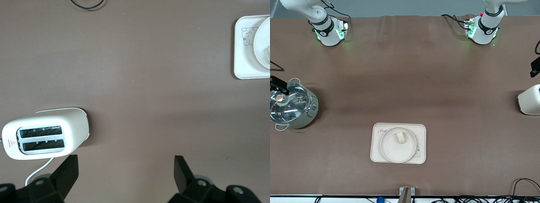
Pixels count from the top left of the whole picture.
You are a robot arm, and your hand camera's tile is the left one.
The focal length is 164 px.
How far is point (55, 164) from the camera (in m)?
0.67
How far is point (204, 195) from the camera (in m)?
0.09
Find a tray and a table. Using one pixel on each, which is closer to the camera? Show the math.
Tray: pixel (244, 63), depth ≈ 60.7 cm
Table: pixel (124, 175), depth ≈ 66.8 cm
Comparison: 60.7 < 66.8
Closer to the camera: tray
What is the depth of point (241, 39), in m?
0.60
